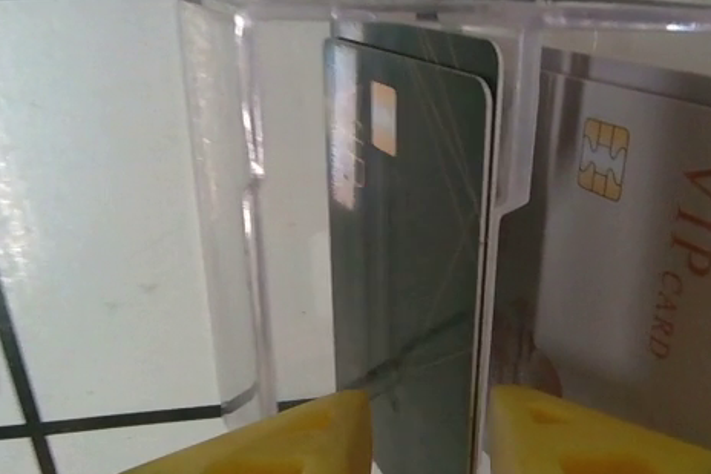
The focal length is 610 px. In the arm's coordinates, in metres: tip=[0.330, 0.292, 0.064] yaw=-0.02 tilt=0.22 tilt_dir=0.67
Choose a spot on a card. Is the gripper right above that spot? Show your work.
Card: at (408, 235)
Where the gripper would land: (426, 407)
Gap right in the image ~ 0.000 m
Gap up in the image ~ 0.025 m
Image right, in the arm's axes = (cos(yaw), sin(yaw)) = (cos(-0.02), sin(-0.02)) = (1.000, -0.020)
Image up, in the arm's axes = (-sin(yaw), cos(yaw)) = (0.020, 1.000)
Move = gap right * image right + gap up * image up = 0.000 * (1.000, -0.020) + 0.025 * (0.020, 1.000) = (0.001, 0.025) m
Goal = tip + move = (0.330, 0.292) + (0.001, 0.025) = (0.331, 0.317) m
Length of the move = sqrt(0.001**2 + 0.025**2) = 0.025 m
Lined up (within 0.02 m)? 0.025 >= 0.02, so no
